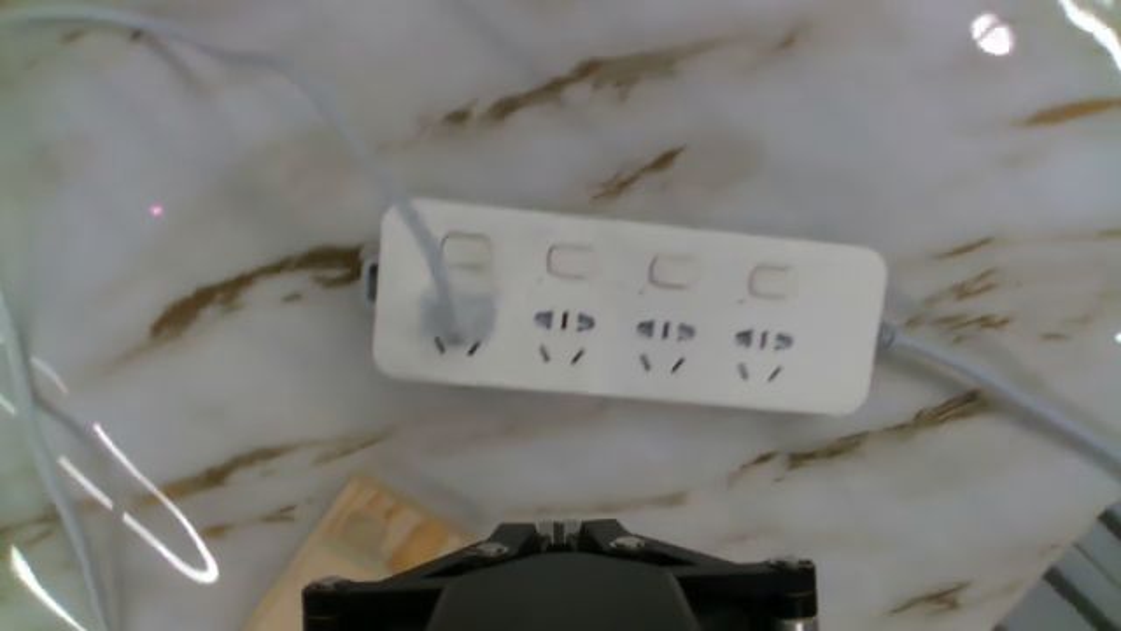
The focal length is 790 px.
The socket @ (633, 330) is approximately 0.072 metres in width.
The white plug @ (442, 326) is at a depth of 0.319 metres.
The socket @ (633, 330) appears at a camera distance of 0.324 metres.
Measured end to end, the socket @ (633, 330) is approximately 0.208 metres.
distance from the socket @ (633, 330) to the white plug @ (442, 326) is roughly 0.078 metres
